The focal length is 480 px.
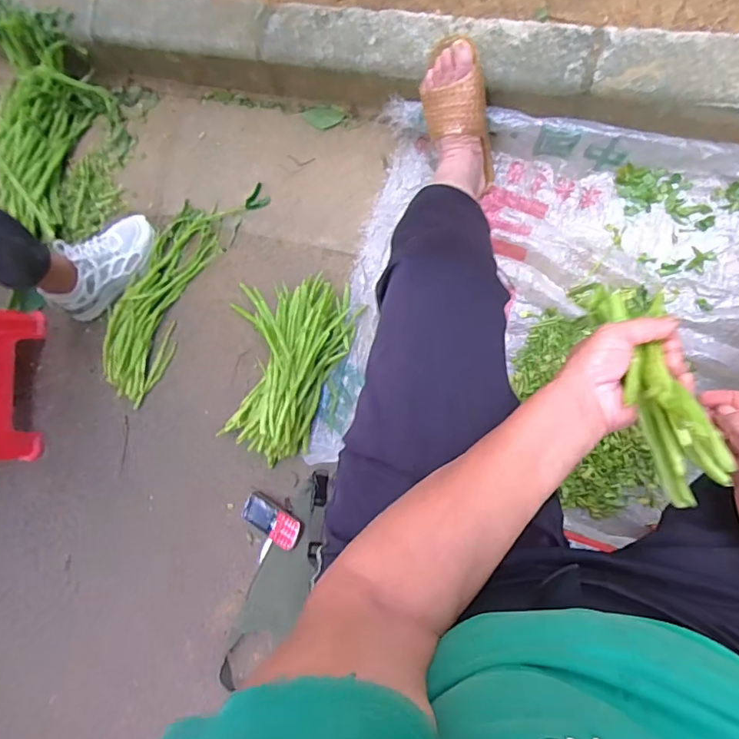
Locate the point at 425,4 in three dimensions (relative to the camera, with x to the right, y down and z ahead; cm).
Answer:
(8.9, -58.1, 76.5)

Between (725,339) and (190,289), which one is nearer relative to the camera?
(725,339)

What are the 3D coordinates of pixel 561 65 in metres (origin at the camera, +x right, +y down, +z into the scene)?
(0.258, -0.410, 0.647)

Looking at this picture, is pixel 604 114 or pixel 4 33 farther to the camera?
pixel 4 33

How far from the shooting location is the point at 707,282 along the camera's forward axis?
704mm

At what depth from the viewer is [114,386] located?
85.0 centimetres

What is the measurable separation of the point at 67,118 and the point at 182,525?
2.606 ft

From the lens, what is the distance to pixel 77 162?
0.927 meters

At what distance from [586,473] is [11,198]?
1.103 m

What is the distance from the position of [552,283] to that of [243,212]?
54.6 centimetres

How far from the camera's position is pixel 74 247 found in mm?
810

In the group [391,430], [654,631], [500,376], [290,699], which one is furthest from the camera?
[500,376]

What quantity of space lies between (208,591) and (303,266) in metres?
0.600

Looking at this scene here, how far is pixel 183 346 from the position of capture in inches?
34.12

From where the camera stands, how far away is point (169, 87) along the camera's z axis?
90.0 centimetres

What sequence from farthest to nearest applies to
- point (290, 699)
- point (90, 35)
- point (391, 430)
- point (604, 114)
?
1. point (90, 35)
2. point (604, 114)
3. point (391, 430)
4. point (290, 699)

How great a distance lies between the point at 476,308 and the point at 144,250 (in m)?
0.674

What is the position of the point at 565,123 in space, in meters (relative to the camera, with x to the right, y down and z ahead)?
(0.281, -0.354, 0.689)

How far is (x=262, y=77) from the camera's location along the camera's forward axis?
810 mm

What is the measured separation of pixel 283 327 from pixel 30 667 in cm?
80.4

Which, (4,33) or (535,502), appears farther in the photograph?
(4,33)

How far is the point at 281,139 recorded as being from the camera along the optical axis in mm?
858

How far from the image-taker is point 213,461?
2.747 ft
